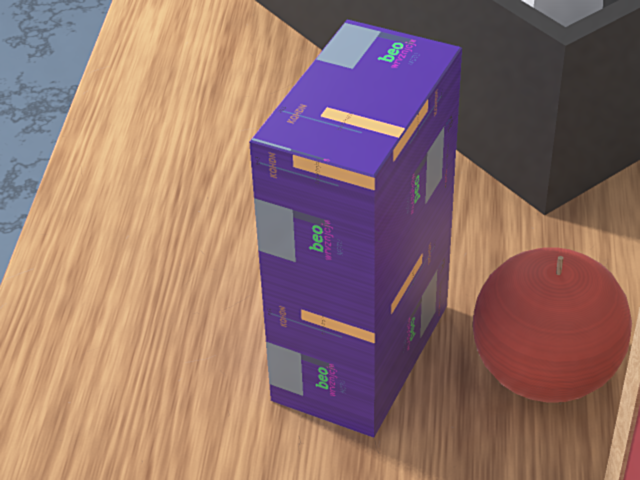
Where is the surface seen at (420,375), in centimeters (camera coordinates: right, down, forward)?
(5.2, 7.0, 67.5)

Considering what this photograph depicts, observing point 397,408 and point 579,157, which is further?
point 579,157

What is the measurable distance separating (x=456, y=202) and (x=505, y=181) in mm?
33

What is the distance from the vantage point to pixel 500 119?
29.72 inches

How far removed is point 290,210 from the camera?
0.564m

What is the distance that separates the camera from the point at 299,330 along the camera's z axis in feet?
2.021

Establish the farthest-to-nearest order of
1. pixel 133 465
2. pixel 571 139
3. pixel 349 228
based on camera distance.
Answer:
pixel 571 139 > pixel 133 465 > pixel 349 228

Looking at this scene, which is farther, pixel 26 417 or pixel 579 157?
pixel 579 157

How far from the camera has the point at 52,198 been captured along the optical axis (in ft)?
2.574

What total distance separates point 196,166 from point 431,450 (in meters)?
0.257

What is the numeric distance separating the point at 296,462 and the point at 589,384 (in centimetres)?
14.7

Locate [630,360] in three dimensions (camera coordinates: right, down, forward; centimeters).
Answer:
(12.0, 4.7, 50.3)

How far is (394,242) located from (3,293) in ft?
0.844

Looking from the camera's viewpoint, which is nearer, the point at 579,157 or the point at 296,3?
the point at 579,157

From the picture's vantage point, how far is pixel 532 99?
722 mm

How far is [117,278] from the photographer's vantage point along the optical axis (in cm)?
73.3

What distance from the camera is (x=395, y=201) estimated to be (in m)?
0.565

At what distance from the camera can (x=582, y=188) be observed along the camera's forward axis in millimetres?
771

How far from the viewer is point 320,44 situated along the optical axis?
887 millimetres

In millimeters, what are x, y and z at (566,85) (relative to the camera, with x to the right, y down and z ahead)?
(133, -83, 700)

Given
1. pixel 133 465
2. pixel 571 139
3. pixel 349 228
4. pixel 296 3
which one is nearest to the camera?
pixel 349 228

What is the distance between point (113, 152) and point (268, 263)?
0.253m

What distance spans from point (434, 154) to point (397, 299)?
0.070 meters
